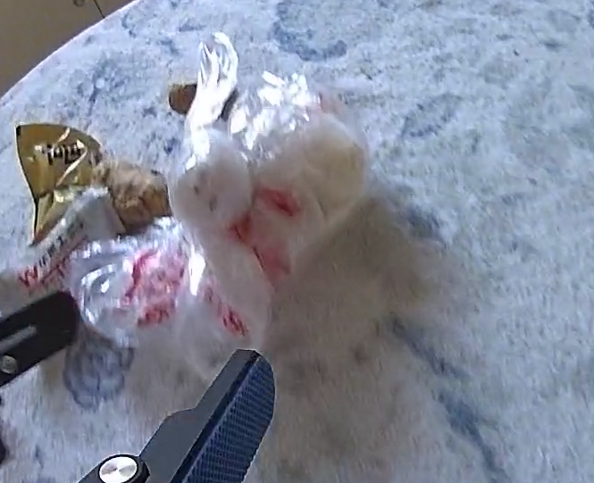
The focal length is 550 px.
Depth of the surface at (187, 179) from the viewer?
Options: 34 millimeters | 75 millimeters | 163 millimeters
163 millimeters
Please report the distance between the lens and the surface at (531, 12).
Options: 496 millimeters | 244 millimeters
244 millimeters
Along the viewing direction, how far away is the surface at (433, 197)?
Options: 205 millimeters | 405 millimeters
205 millimeters
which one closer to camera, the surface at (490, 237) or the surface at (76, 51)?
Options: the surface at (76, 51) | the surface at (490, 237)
the surface at (490, 237)
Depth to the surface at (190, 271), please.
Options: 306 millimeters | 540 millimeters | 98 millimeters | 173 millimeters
173 millimeters
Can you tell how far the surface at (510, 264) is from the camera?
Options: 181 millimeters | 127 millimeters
181 millimeters
